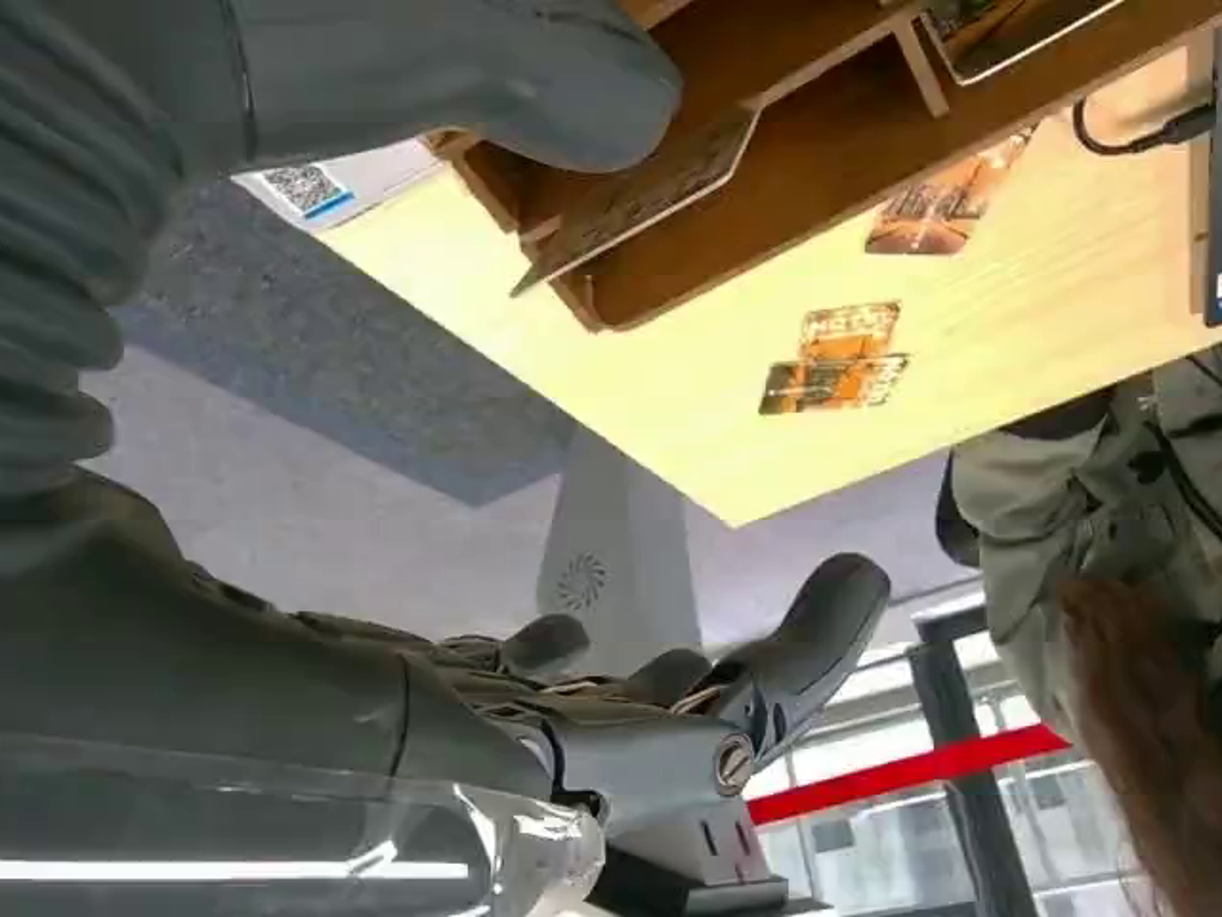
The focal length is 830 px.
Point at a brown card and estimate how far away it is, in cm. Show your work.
Pixel: (833, 383)
Edge pixels: (767, 389), (896, 381)
Apparent size = √((896 − 767)² + (389 − 381)²) = 129 px
Physical size ≈ 8.6 cm
Depth = focal length × physical size / apparent size = 830 × 8.6 / 129 = 55.3 cm
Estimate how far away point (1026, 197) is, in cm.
40.3
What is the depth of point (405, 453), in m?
2.041
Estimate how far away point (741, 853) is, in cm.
124.8
